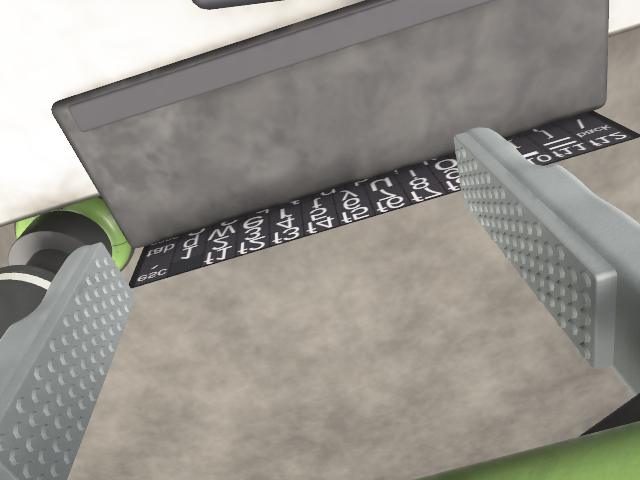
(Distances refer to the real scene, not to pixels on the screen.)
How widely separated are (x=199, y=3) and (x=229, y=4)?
2.4 centimetres

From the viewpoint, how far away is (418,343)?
1.654 metres

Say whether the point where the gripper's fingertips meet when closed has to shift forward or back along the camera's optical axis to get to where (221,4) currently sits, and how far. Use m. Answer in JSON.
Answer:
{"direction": "forward", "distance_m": 0.249}

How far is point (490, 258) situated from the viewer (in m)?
1.500

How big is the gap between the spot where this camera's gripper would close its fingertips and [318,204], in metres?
0.339

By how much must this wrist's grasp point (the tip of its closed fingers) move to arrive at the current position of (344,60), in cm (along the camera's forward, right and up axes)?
(28.5, 3.2, 15.2)

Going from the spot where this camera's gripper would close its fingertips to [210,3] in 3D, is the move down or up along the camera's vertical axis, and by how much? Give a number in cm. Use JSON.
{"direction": "up", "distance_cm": 18.3}

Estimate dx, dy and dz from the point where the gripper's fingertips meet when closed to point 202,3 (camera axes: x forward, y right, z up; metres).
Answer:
(0.246, -0.083, 0.183)

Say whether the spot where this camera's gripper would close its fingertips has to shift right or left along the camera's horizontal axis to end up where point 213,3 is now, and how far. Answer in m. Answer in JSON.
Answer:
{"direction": "left", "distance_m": 0.075}

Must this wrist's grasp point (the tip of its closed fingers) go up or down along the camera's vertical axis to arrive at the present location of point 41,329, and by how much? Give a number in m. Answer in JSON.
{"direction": "down", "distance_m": 0.026}

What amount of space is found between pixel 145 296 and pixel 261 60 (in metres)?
1.179

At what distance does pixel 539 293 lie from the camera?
10.3 cm

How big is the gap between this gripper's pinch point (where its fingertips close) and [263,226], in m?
0.335

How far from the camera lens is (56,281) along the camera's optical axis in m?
0.129

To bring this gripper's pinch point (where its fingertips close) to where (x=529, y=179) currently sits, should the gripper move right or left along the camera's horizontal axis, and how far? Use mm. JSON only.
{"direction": "right", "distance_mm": 55}

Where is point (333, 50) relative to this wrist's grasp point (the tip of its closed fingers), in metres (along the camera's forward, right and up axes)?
(0.274, 0.022, 0.157)

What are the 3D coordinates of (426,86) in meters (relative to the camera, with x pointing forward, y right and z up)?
(0.449, 0.097, 0.140)

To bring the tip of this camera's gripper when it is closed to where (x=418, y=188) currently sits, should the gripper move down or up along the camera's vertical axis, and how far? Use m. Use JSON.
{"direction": "up", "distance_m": 0.042}

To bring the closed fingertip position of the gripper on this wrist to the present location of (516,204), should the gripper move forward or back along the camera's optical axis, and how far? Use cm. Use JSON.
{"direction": "back", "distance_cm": 4.4}
